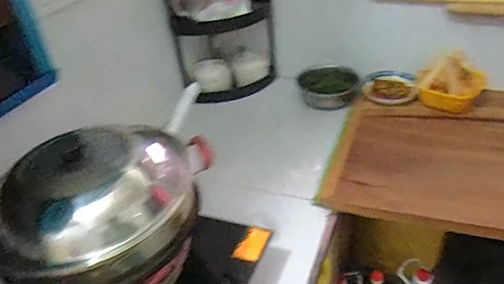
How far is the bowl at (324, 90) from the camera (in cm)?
140.5
